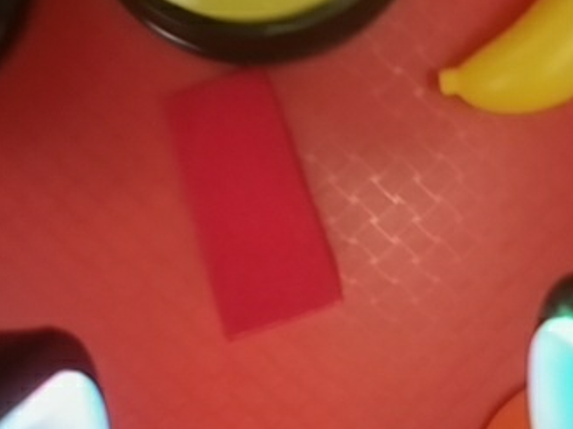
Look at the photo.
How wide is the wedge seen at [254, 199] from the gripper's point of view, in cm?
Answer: around 3.1 cm
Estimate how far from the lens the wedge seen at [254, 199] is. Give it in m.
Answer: around 0.149 m
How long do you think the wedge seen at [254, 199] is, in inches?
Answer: around 2.6 in
